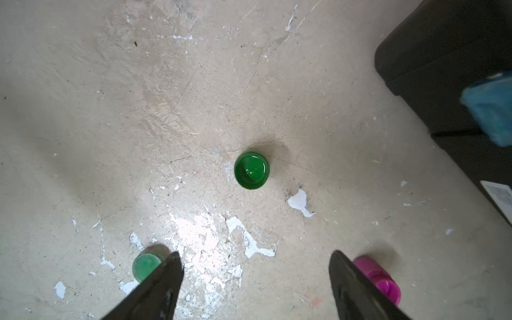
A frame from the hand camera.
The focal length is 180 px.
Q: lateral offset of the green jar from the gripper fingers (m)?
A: Left: 0.004m
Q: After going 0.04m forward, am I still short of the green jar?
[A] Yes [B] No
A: A
